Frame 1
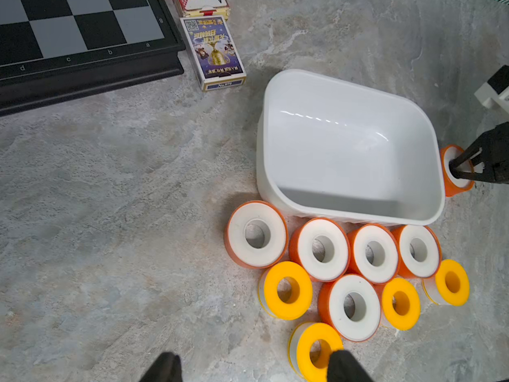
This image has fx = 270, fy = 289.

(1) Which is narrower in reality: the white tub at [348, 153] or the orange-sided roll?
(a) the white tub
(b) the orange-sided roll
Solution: b
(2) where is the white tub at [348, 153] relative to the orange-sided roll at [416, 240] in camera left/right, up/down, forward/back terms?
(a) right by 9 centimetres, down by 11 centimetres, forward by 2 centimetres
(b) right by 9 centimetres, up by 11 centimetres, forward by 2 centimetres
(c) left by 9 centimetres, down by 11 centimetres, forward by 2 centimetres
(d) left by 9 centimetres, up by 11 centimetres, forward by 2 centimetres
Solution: d
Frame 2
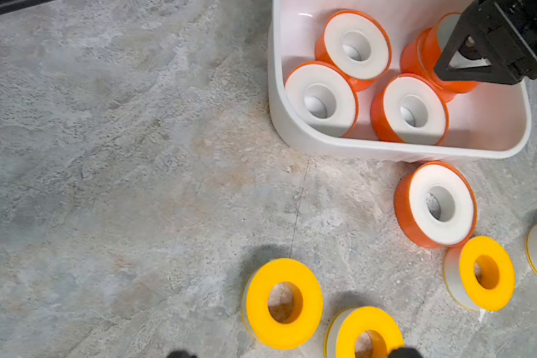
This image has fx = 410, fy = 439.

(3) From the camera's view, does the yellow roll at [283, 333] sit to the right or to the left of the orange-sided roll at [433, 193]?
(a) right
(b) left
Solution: b
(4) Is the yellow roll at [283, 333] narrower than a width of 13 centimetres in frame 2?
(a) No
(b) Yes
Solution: b
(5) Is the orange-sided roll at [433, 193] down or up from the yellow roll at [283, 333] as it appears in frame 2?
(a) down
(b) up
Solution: b
